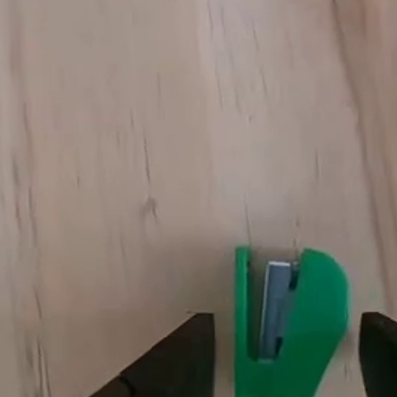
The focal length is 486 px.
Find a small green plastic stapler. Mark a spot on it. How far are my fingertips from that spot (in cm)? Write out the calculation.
Where the fingertips would meet: at (295, 331), depth ≈ 10.9 cm
Small green plastic stapler: at (291, 338), depth ≈ 10.5 cm
Ahead = object depth − fingertip depth = 10.5 − 10.9 = -0.4 cm
Right of the fingertips ≈ -0.1 cm
Down from the fingertips ≈ 0.1 cm
Distance = √(ahead² + right² + down²) = √((-0.4)² + (-0.1)² + 0.1²) = 0.4 cm
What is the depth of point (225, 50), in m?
0.12
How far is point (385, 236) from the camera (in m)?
0.12
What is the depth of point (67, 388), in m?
0.12
